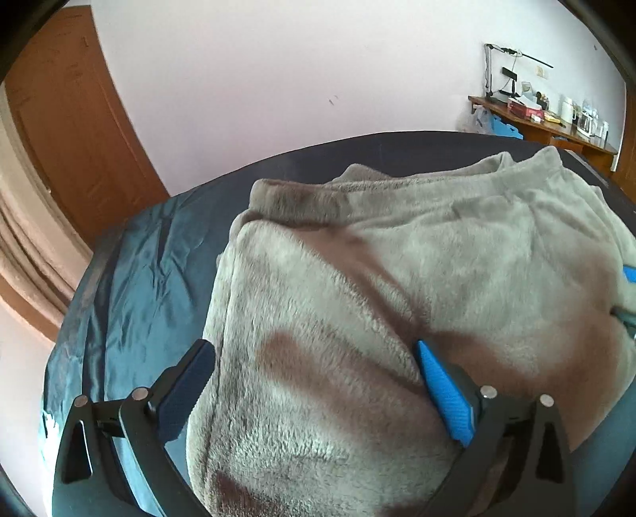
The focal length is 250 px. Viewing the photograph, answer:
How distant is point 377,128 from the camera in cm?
127.2

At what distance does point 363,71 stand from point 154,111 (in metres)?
1.302

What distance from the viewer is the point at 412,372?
0.092 meters

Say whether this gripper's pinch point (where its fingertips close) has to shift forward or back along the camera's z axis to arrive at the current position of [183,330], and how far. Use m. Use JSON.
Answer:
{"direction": "forward", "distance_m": 0.059}

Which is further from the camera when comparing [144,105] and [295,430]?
[144,105]

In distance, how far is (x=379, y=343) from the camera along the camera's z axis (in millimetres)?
101

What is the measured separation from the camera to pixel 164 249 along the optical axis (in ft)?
0.897

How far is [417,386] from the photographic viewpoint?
8.9cm

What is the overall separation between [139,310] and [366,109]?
1483 mm

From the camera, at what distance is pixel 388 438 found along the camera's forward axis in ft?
0.230

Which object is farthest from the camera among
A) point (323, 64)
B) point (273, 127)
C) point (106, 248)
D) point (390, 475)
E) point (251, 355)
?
point (273, 127)

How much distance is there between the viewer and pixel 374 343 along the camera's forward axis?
4.00 inches

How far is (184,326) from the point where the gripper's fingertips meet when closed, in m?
0.130

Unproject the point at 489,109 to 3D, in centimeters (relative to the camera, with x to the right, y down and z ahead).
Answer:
(109.0, -100.9, 94.3)

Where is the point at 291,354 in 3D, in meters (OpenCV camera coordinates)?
(-0.009, 0.035, 0.102)

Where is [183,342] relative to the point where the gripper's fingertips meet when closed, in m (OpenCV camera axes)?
(-0.111, 0.024, 0.051)

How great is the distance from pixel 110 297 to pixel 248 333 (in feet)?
0.899

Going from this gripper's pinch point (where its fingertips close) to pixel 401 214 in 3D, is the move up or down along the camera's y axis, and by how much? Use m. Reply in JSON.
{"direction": "up", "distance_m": 0.085}

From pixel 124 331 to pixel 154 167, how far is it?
1711mm

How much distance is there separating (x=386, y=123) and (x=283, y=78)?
67.4 cm

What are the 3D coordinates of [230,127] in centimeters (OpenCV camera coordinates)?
(-50.6, -89.5, 124.1)

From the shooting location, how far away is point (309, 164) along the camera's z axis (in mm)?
317

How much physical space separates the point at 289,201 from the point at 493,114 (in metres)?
1.663

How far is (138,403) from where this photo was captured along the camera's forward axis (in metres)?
0.057

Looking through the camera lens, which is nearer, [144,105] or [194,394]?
[194,394]

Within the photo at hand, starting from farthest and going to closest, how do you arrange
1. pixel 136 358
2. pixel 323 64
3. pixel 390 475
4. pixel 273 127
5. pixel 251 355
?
pixel 273 127 → pixel 323 64 → pixel 136 358 → pixel 251 355 → pixel 390 475

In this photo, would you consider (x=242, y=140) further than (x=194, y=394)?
Yes
